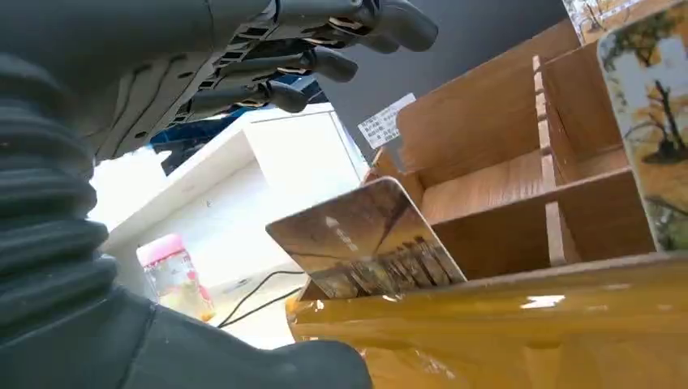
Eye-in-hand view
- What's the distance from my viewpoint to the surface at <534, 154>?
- Approximately 20.8 cm.
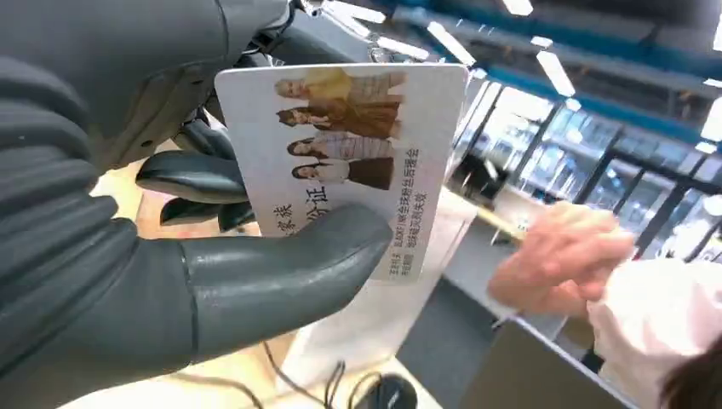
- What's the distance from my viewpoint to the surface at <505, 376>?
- Approximately 20.3 cm.
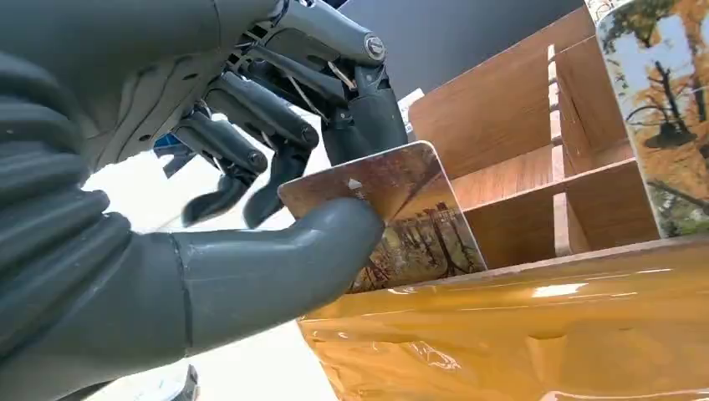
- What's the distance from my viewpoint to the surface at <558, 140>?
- Approximately 12.7 cm.
